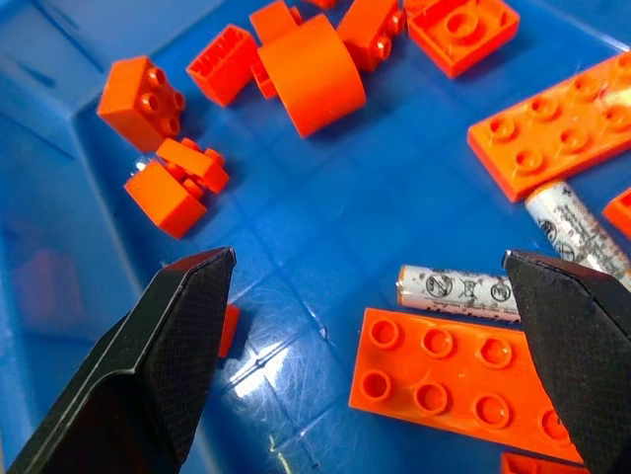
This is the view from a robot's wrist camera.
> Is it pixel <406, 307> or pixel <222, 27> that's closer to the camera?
pixel <406, 307>
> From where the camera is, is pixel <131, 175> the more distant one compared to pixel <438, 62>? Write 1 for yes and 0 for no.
1
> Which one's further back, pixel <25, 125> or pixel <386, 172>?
pixel <25, 125>
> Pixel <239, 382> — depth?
~13.8 cm
